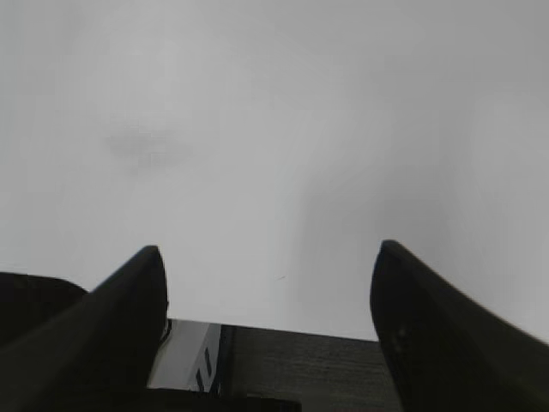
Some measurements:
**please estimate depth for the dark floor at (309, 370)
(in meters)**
1.004 meters.

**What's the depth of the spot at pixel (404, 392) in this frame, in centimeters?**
10.1 centimeters.

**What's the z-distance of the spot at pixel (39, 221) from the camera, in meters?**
0.318 meters.

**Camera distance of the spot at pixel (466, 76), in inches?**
11.3 inches.

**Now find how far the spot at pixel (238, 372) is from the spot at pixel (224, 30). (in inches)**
35.7 inches.

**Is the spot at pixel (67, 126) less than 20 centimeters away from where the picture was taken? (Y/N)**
N.

